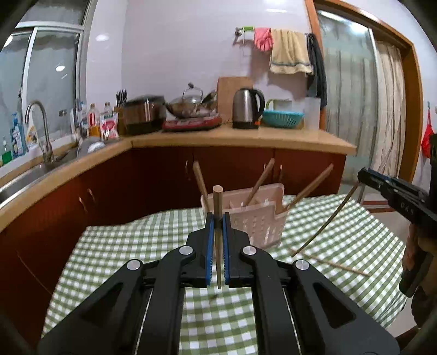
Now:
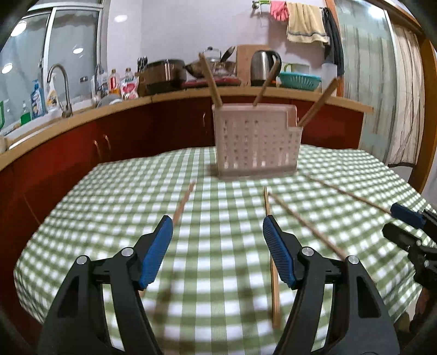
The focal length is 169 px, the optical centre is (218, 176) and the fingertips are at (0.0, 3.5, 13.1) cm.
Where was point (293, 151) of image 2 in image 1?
[278, 230]
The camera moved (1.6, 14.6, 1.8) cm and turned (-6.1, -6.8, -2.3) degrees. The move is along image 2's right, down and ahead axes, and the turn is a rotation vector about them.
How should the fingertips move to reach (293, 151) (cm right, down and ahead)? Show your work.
Same point in image 1: (278, 230)
Lens distortion: too large to triangulate
Depth by eye ≈ 32.9 cm
Right of the camera ≈ 15.8 cm
Down from the camera ≈ -5.3 cm
Offset = (right, down, depth) − fingertips = (15.8, -5.3, 32.9) − (0.0, 3.5, 13.1) = (15.8, -8.8, 19.8) cm
Between the fingers? no
